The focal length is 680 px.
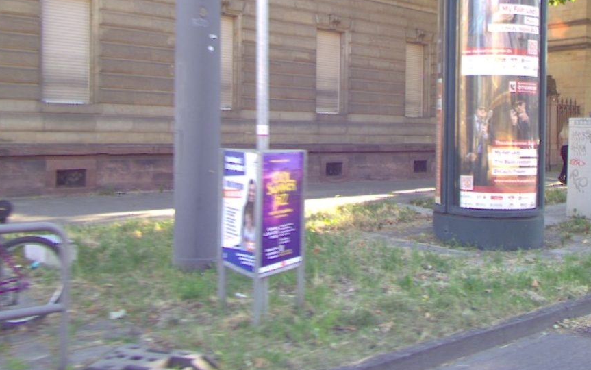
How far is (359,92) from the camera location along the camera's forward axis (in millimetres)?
18035

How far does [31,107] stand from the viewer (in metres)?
12.7

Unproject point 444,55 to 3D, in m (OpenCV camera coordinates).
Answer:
(2.05, -1.70, 9.17)

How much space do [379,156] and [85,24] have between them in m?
8.57

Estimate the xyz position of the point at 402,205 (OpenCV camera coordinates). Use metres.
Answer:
(1.92, 0.34, 12.17)

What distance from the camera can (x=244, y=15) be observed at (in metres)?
15.6

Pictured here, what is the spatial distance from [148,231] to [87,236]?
2.65 feet

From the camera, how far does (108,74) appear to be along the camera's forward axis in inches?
533

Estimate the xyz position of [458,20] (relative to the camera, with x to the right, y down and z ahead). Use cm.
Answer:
(217, -210, 888)

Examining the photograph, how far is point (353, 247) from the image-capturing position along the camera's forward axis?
25.8 ft

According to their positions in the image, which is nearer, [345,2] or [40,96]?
[40,96]

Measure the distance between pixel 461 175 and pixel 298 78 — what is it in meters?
8.31

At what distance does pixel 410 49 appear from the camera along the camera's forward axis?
778 inches

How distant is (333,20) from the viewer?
56.9 ft

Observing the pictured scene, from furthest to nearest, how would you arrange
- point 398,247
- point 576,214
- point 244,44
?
1. point 244,44
2. point 576,214
3. point 398,247

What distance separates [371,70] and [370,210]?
26.5ft

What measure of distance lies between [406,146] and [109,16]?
30.2 feet

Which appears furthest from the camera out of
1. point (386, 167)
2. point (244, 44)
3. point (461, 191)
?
point (386, 167)

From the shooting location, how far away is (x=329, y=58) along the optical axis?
58.1 feet

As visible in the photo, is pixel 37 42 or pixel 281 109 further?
pixel 281 109

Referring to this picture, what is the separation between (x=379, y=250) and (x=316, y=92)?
395 inches

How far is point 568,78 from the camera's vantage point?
2667 centimetres

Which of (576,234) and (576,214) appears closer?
(576,234)
